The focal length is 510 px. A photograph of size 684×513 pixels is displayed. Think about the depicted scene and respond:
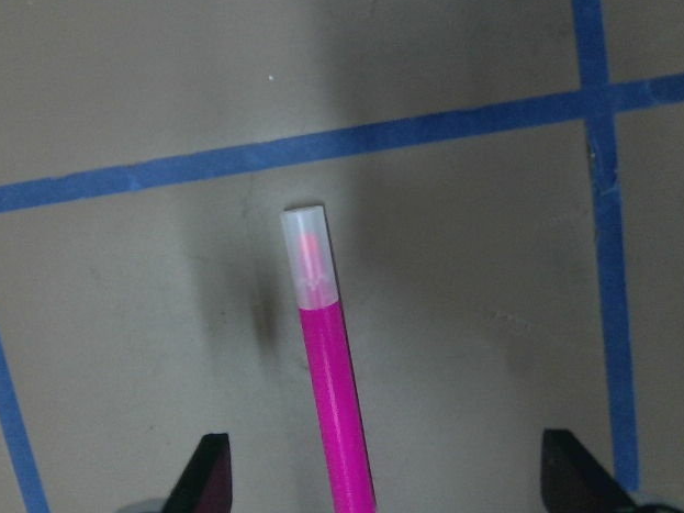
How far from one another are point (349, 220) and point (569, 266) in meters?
0.07

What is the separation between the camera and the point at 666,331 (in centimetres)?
17.3

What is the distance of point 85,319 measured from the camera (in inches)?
6.87

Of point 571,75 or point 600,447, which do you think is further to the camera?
point 600,447

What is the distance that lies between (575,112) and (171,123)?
5.01 inches

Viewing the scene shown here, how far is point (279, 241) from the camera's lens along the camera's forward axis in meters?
0.17

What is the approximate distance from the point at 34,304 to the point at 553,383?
0.18 metres

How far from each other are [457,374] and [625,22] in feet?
0.40

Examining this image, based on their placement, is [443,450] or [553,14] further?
[443,450]

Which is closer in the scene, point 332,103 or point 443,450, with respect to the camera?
point 332,103

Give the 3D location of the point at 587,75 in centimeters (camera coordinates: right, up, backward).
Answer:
(7.6, 5.6, -15.8)

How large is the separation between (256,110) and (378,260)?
0.202ft

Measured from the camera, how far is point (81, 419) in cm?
18.2

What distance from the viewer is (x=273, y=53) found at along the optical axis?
0.16 m

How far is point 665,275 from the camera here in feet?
0.56

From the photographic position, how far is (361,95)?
15.9 cm

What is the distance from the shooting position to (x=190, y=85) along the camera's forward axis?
0.521ft

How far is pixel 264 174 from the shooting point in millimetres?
165

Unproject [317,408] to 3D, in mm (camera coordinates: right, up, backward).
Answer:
(-8, -53, -176)

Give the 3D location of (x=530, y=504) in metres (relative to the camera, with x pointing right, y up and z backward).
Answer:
(0.068, -0.090, -0.183)

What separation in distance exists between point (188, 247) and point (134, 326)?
34 millimetres
